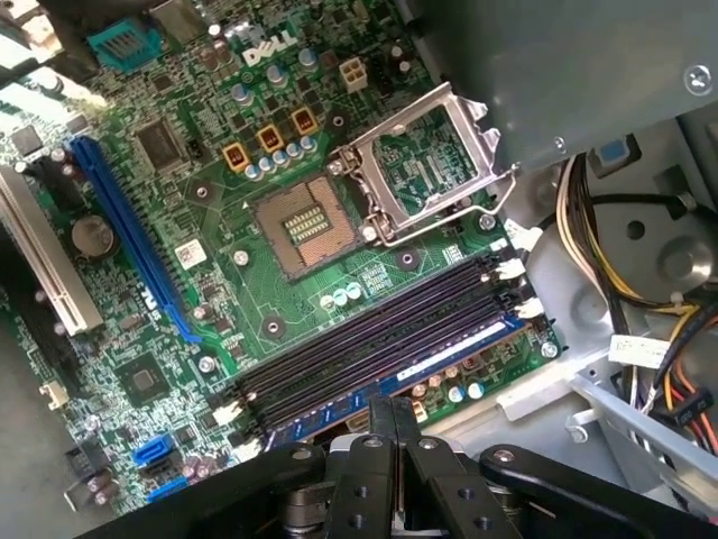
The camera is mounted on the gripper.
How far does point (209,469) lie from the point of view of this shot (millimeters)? 228
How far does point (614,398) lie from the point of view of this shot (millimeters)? 194
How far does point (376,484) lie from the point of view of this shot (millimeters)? 92
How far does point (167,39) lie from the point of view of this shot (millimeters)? 212
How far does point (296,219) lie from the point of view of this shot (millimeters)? 218
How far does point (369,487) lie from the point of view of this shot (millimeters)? 91
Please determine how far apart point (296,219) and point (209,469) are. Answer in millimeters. 137
